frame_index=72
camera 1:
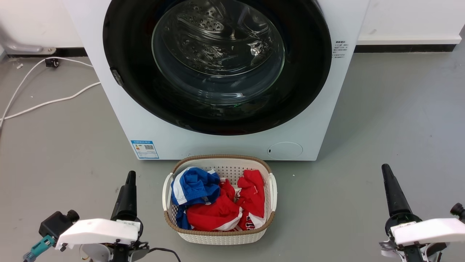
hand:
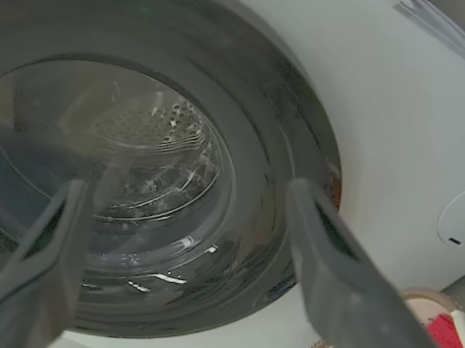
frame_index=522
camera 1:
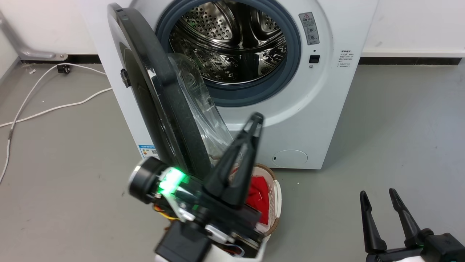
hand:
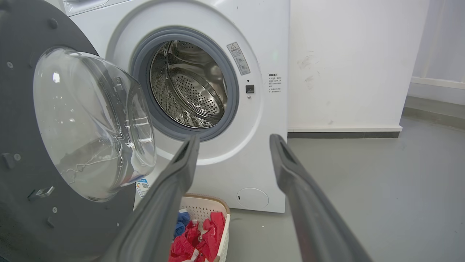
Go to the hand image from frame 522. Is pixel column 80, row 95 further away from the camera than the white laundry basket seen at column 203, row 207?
no

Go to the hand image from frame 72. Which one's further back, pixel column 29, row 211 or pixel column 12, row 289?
pixel column 29, row 211

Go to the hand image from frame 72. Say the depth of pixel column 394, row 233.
58.8 centimetres

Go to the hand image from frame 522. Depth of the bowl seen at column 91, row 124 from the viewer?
31.2 centimetres

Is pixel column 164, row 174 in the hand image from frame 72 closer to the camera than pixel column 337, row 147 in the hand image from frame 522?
yes

